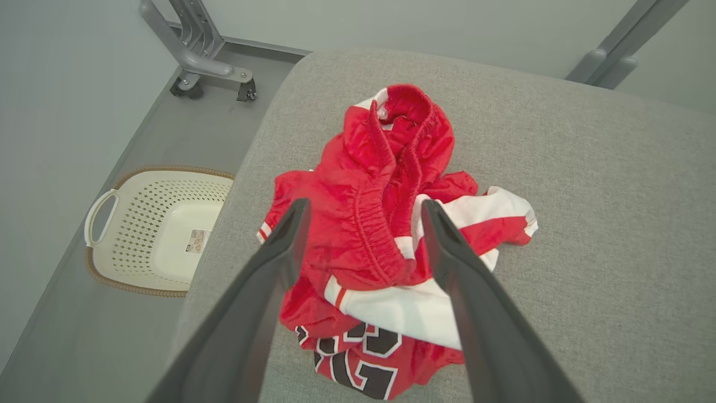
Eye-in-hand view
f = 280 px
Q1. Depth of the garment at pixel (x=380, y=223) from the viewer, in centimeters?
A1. 15.7 centimeters

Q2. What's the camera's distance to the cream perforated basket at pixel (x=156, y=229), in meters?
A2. 0.658 meters

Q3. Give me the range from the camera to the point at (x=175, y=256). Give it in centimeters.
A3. 65.2 centimeters

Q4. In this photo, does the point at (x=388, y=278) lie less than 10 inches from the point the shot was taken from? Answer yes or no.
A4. yes

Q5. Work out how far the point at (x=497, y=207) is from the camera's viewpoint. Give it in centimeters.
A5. 21.9 centimeters

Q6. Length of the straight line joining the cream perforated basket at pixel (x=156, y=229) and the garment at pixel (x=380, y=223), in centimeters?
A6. 71.5 centimeters

